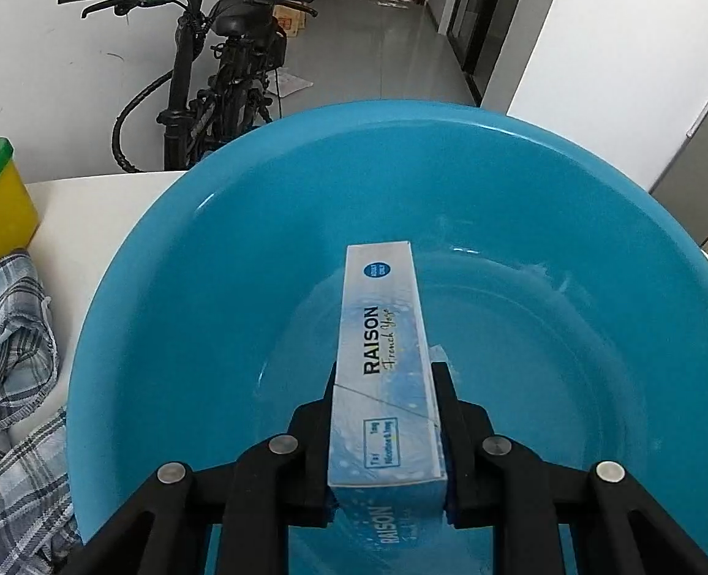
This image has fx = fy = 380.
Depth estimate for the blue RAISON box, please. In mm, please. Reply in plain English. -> The camera sees the blue RAISON box at a depth of 86 mm.
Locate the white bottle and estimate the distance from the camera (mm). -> I can't answer that: there isn't a white bottle in the photo.
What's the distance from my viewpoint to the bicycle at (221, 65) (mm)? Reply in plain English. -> Seen from the camera, the bicycle at (221, 65) lies at a depth of 944 mm.
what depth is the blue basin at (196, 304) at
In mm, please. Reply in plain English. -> In this image, the depth of the blue basin at (196, 304) is roughly 152 mm.
